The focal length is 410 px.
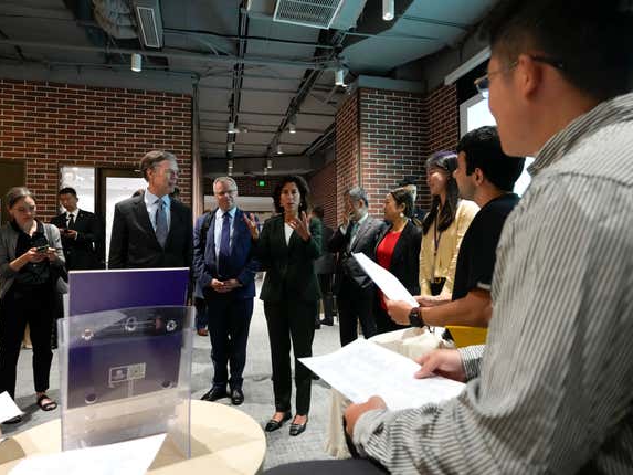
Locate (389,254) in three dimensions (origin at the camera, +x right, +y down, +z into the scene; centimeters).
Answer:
(56, 13, 319)

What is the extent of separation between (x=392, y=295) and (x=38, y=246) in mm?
2792

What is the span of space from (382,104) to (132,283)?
5395mm

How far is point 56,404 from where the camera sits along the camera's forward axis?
10.3 ft

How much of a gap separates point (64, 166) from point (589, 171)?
6209 millimetres

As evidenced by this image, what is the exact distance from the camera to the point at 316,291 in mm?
2748

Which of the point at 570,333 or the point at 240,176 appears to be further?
the point at 240,176

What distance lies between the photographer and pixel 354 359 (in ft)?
3.14

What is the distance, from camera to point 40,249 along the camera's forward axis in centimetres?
291

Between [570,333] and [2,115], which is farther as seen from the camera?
[2,115]

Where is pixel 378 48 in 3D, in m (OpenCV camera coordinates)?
(0.76, -2.34, 5.09)

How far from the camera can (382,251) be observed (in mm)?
3254

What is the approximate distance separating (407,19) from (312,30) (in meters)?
1.18

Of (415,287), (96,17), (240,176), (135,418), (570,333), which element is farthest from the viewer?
(240,176)

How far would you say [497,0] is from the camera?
2.38 ft

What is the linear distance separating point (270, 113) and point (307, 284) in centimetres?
637

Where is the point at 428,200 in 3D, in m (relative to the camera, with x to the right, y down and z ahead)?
(1.56, -0.52, 5.78)

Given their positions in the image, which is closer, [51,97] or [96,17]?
[96,17]

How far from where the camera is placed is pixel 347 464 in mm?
764

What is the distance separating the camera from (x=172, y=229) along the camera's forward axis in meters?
3.00

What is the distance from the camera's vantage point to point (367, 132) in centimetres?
571

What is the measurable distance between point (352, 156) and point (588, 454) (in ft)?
18.7

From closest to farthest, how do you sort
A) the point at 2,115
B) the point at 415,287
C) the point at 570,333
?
the point at 570,333, the point at 415,287, the point at 2,115
